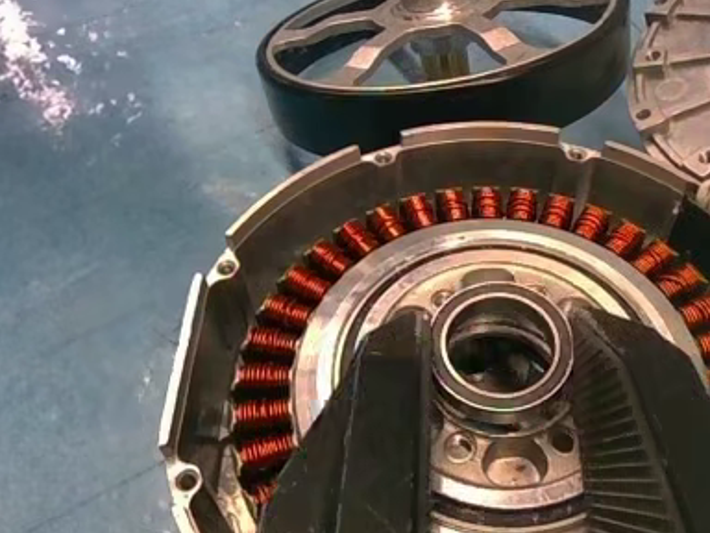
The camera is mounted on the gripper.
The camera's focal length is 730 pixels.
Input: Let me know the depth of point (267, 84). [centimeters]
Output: 16.0 centimeters
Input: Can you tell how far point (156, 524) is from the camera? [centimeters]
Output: 13.0 centimeters
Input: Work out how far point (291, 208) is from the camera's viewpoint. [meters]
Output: 0.127 meters
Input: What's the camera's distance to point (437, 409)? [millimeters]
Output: 97 millimeters
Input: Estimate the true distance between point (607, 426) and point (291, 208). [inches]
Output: 2.6 inches
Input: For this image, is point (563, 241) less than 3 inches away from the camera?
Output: no
